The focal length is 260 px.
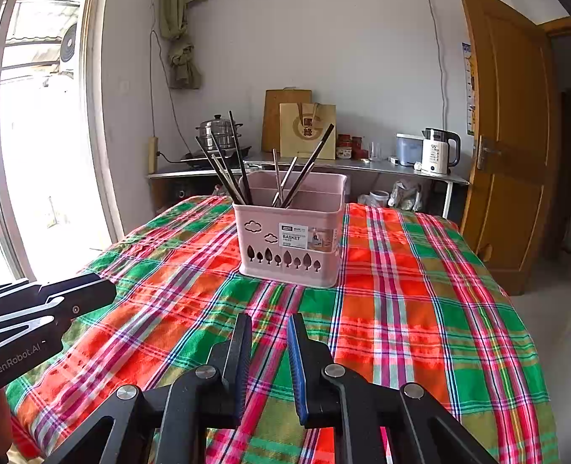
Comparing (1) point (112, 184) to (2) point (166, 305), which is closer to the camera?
(2) point (166, 305)

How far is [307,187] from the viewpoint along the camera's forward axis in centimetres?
40.4

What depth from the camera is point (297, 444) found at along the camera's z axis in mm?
154

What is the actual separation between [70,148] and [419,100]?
2.244 metres

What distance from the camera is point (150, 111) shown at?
4.445 feet

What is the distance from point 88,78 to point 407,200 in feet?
6.670

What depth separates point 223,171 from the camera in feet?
1.146

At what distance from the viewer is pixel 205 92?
5.372 feet

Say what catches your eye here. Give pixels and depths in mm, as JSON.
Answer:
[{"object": "paper bag", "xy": [307, 131], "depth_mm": 1375}, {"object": "kettle", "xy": [439, 152], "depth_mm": 1073}, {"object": "pink utensil basket", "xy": [290, 244], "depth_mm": 347}]

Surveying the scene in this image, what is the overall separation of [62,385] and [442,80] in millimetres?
2069

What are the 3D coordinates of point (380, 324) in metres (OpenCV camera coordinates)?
(0.115, 0.107, 0.278)

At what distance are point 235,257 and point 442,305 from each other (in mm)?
335

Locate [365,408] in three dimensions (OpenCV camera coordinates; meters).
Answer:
(0.024, 0.049, 0.058)

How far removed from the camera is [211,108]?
168.0cm

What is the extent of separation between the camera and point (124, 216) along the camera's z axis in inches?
51.97

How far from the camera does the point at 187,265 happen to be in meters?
0.399

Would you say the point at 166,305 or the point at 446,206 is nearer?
the point at 166,305

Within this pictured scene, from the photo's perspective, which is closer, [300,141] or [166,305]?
[166,305]
